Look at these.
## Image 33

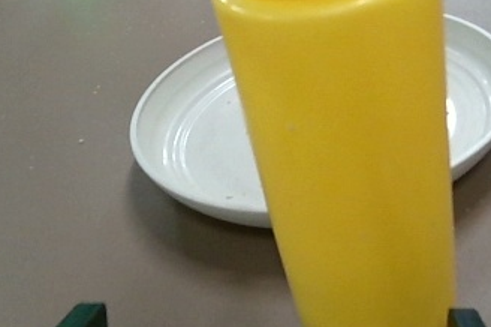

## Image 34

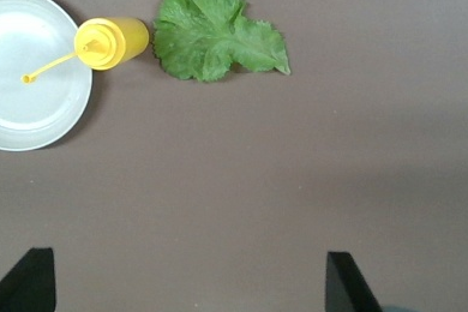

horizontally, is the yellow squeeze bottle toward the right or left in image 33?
right
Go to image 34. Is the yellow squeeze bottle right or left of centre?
left
